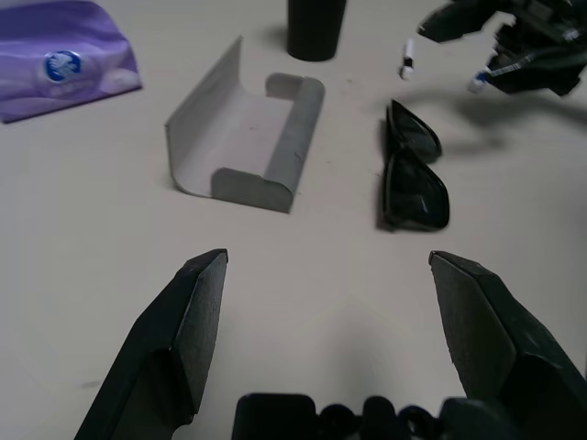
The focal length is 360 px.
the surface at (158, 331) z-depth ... 8 centimetres
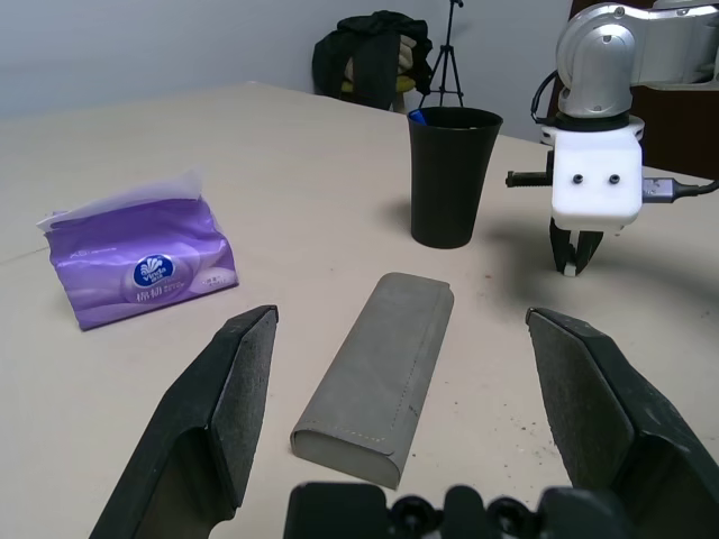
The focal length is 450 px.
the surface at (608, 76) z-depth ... 29 centimetres
